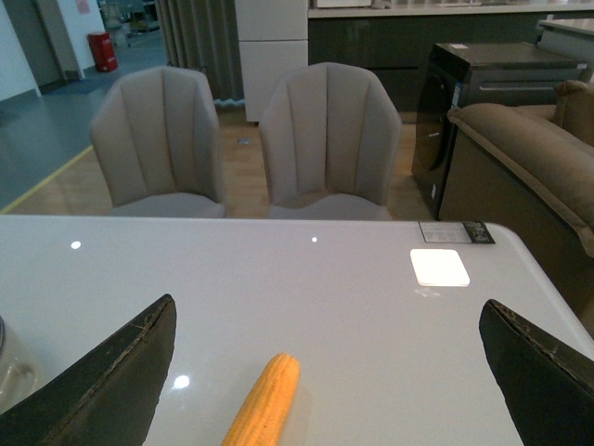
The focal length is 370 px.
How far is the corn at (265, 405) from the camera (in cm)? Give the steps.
Actual span: about 4.7 cm
Opposite edges: (247, 396), (287, 417)
Span in pixels = sqrt((287 - 247)^2 + (417 - 396)^2) = 45 px
Distance from the camera = focal length * actual span / span in pixels = 370 * 4.7 / 45 = 38.6 cm
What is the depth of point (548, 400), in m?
0.077
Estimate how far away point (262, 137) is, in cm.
110.8
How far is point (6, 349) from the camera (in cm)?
37.8
